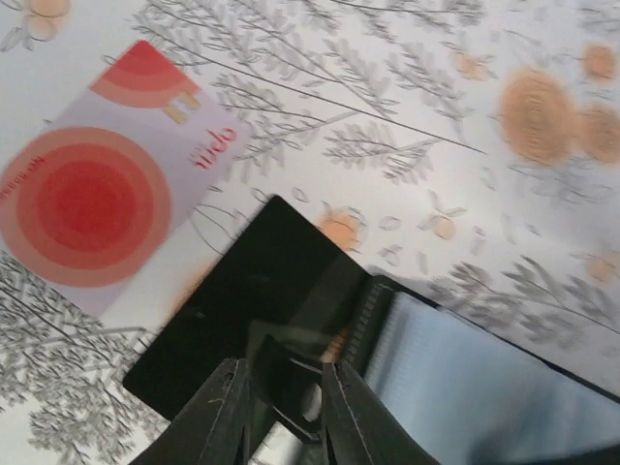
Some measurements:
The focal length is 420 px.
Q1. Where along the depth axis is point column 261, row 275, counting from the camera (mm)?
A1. ~153 mm

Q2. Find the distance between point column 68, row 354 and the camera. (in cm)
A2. ~12.9 cm

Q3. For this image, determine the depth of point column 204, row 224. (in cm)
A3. ~14.8 cm

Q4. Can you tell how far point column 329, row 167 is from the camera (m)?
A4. ~0.167 m

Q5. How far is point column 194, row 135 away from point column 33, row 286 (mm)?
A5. ~74 mm

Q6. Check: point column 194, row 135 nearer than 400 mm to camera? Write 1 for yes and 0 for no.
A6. 1

